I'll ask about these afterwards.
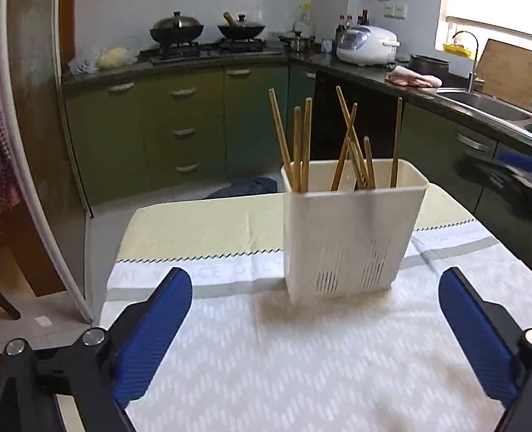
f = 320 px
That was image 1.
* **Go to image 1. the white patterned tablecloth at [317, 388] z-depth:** 274 millimetres
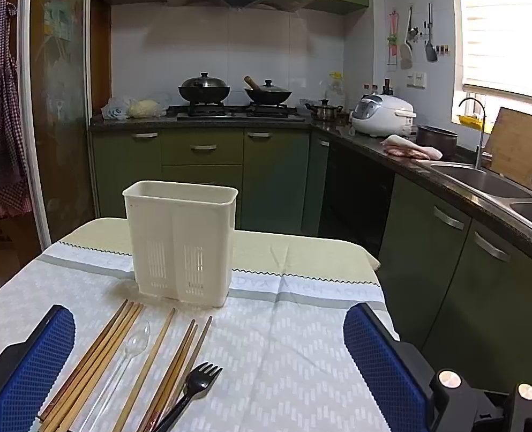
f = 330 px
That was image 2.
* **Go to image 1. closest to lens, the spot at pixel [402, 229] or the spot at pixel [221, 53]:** The spot at pixel [402, 229]
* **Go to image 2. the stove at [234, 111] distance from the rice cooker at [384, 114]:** 903 millimetres
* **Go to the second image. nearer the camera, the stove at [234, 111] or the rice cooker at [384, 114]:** The rice cooker
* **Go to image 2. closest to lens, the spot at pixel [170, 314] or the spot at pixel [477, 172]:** The spot at pixel [170, 314]
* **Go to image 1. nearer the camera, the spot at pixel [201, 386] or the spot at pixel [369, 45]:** The spot at pixel [201, 386]
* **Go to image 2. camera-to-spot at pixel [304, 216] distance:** 2089 millimetres
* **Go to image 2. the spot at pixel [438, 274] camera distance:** 884 millimetres
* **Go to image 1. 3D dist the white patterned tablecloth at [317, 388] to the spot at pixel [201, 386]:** 113 millimetres
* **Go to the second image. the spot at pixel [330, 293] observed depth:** 497 millimetres
